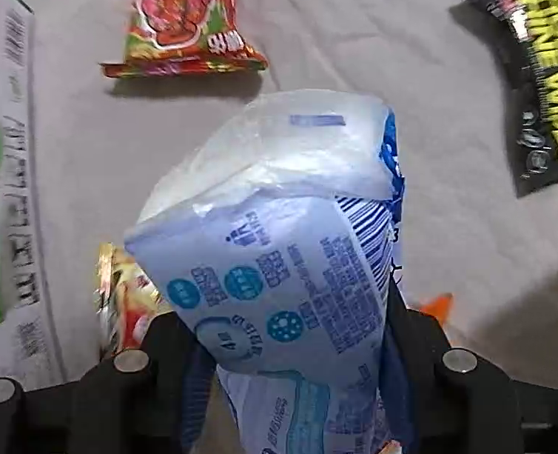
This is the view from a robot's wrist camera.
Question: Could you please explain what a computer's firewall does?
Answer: A firewall monitors network traffic and blocks connections that its rules don't allow.

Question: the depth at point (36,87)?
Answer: 29.4 cm

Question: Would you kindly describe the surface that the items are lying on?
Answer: A plain, light greyish surface.

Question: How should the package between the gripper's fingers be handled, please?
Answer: Hold it gently, without squeezing hard.

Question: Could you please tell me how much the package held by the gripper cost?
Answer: Sorry, I can't tell its price from the photo.

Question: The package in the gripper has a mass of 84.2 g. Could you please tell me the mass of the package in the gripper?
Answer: It is 84.2 g.

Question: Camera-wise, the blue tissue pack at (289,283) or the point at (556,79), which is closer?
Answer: The blue tissue pack

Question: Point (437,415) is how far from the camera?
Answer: 7.1 cm

